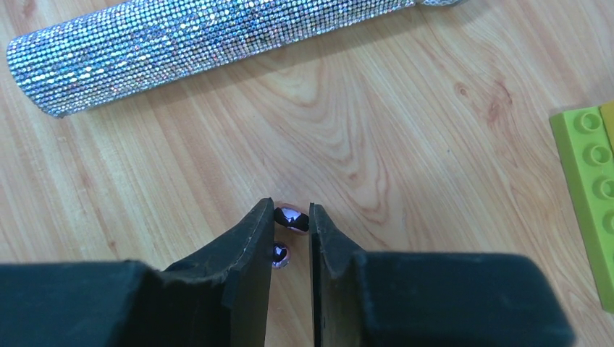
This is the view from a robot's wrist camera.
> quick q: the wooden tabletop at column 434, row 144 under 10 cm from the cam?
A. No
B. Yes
A
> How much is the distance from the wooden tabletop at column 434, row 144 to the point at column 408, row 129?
1.6 cm.
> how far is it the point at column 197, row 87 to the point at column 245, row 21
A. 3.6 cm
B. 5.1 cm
B
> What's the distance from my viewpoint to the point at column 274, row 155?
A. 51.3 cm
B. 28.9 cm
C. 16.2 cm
C
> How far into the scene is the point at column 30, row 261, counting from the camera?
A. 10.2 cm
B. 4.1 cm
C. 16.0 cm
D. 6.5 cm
C
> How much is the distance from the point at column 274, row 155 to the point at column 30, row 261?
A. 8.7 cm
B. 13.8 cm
B
